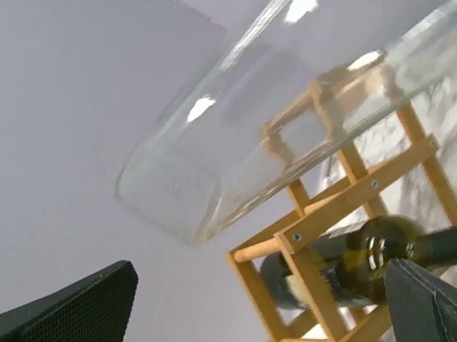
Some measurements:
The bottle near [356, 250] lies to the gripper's right.
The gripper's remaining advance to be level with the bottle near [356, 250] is 127 mm.
